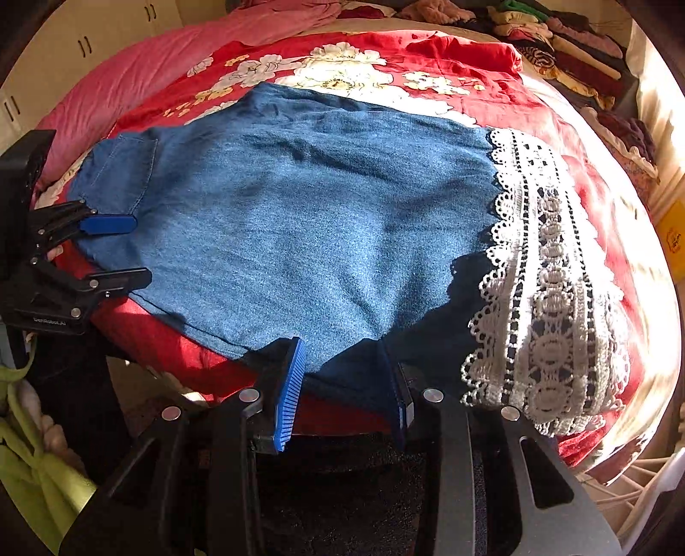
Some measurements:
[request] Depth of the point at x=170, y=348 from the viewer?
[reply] 15.1 cm
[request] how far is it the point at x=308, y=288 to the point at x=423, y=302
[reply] 5.5 cm
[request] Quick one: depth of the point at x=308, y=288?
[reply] 12.5 cm
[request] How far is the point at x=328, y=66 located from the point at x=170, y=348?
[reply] 40.5 cm
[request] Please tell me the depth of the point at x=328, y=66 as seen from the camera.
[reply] 29.5 cm
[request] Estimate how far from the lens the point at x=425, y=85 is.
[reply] 25.7 cm
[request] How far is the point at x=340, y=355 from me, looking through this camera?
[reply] 11.8 cm
